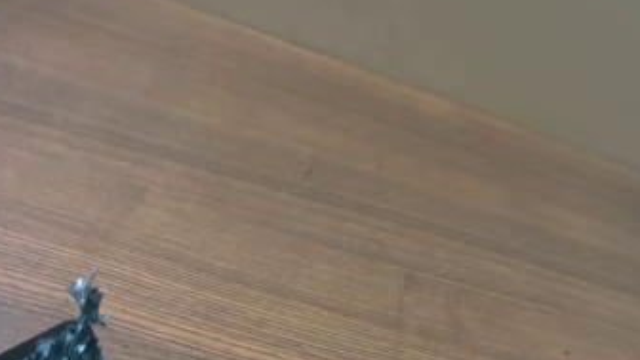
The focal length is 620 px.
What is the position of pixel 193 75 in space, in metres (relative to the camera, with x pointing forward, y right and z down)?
(0.495, -0.097, -0.082)

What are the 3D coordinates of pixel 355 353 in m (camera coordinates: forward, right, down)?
(0.321, 0.019, 0.088)

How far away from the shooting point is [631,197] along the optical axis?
571 millimetres

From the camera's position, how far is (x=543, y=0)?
0.556 m

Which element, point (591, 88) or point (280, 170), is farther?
point (591, 88)

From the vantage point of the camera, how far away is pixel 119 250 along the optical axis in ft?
1.087

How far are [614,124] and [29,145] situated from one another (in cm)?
53.0

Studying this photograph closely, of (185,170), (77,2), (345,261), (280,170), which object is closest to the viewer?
(345,261)

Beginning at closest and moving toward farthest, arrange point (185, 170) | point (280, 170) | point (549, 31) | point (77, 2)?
point (185, 170), point (280, 170), point (77, 2), point (549, 31)

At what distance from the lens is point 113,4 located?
55.0cm

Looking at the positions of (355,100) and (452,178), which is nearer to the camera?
(452,178)

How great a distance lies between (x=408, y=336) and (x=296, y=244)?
0.277 ft

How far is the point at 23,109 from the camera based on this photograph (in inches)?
15.74

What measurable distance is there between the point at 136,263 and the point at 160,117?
0.455ft

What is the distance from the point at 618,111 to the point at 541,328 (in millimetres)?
329

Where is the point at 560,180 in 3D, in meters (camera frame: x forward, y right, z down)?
(0.553, 0.225, 0.000)

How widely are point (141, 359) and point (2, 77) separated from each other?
0.233 m

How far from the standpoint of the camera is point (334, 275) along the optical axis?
0.363 meters

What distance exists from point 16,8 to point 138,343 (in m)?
0.323

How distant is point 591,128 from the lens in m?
0.619

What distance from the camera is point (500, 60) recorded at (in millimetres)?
593

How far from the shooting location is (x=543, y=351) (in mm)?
362
